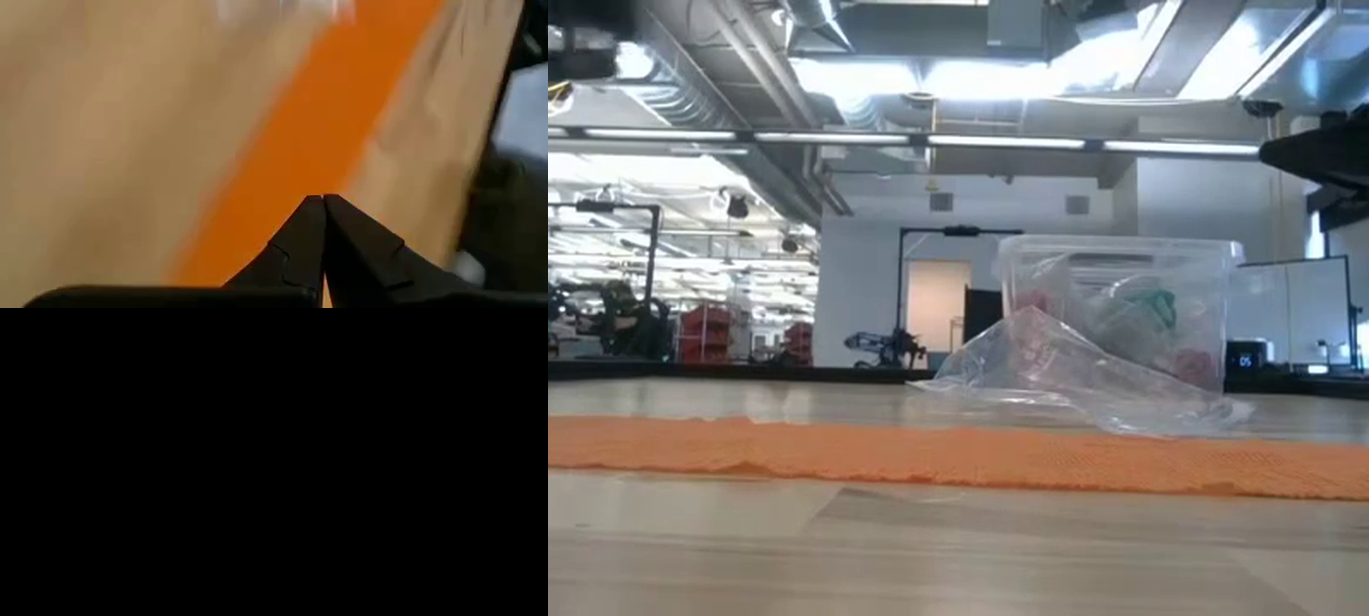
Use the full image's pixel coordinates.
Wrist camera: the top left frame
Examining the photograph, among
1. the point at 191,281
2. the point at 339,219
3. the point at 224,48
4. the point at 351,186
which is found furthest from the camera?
the point at 351,186

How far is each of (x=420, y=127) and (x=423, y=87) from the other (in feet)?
0.150

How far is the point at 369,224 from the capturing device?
8.3cm

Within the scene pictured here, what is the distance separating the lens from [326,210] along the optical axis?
0.092 meters

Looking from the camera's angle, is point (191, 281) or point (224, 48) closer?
point (191, 281)

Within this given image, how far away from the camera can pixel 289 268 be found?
64 mm

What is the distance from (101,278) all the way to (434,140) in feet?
1.140

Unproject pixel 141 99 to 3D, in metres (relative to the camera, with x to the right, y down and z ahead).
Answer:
(-0.098, -0.041, 0.282)

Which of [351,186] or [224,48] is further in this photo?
[351,186]

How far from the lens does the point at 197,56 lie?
306 mm

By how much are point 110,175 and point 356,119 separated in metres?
0.227

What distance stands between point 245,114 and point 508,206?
31.7cm

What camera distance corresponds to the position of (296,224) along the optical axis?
0.083 m

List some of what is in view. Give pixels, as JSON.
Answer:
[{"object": "orange band", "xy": [332, 120]}]

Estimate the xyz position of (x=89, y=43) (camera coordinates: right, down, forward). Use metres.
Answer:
(-0.131, -0.079, 0.269)

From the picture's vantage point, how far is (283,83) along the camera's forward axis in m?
0.338

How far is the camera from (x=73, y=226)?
0.253 metres

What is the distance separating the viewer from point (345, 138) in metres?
0.362
